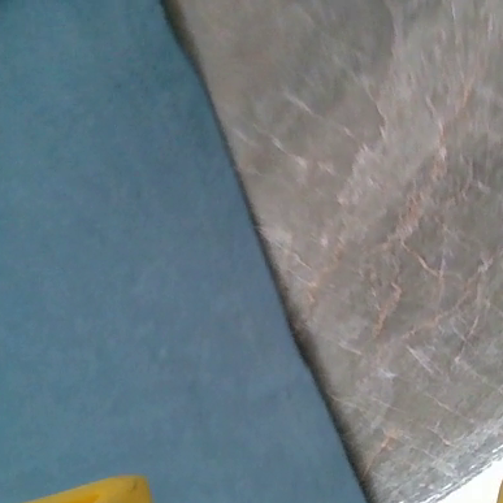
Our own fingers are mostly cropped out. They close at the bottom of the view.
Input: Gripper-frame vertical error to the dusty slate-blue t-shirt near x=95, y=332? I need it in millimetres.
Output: 26 mm down
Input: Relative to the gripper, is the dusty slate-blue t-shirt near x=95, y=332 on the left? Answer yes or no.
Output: Yes
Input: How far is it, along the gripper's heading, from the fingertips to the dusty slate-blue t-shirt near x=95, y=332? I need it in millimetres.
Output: 112 mm
